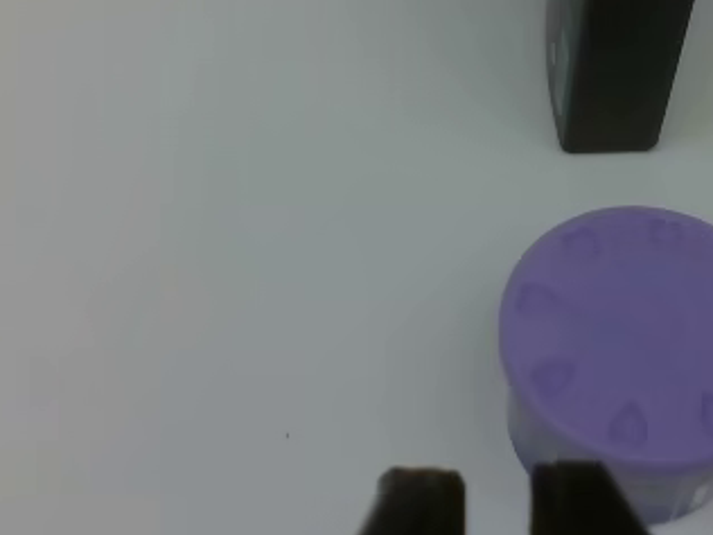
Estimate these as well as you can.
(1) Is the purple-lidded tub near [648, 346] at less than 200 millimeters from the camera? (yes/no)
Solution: No.
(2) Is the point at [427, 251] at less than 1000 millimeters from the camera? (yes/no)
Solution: Yes.
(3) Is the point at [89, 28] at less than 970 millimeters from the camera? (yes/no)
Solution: Yes.
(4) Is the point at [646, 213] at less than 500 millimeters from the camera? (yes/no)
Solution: Yes.
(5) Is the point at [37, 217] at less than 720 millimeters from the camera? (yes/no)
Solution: Yes.
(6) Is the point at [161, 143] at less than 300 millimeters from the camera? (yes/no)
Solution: No.
